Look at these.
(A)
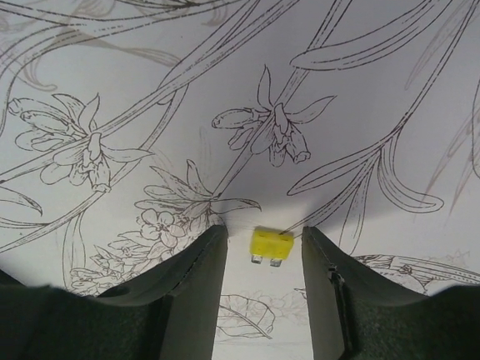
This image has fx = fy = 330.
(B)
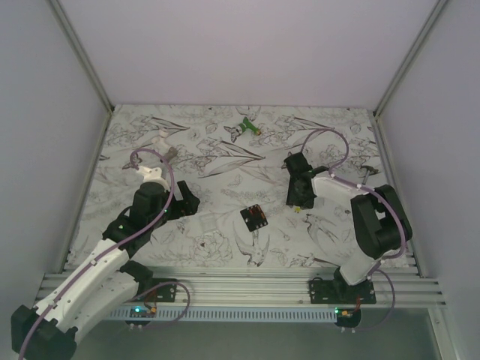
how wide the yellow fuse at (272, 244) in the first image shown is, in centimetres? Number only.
1.9

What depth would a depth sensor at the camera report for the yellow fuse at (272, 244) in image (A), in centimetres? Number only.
15.3

